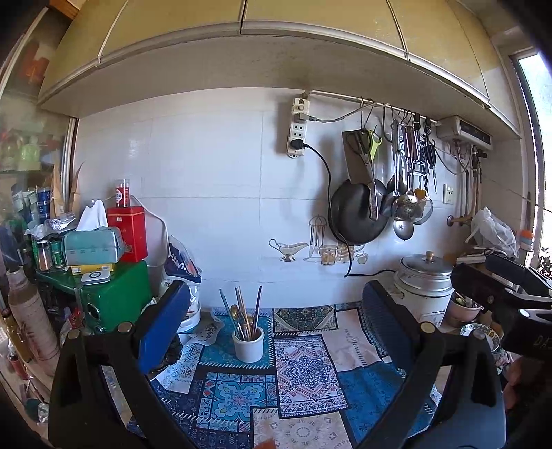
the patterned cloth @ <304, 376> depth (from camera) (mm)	479
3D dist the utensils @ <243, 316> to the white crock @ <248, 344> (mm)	99
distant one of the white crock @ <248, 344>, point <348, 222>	point <348, 222>
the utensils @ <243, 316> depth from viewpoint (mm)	597
